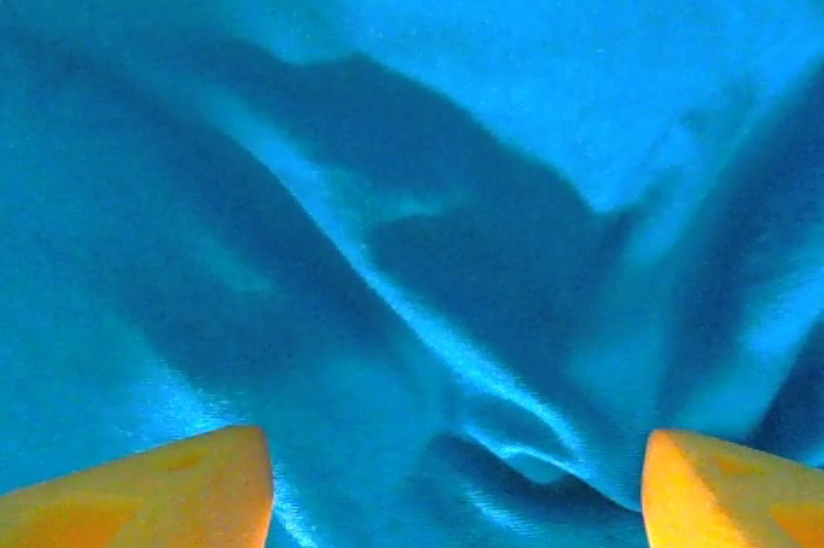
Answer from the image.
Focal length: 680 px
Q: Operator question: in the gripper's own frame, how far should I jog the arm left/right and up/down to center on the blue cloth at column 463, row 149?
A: Go 0.1 cm right and 2.5 cm up.
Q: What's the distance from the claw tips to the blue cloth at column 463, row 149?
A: 6.2 cm from the fingertips.
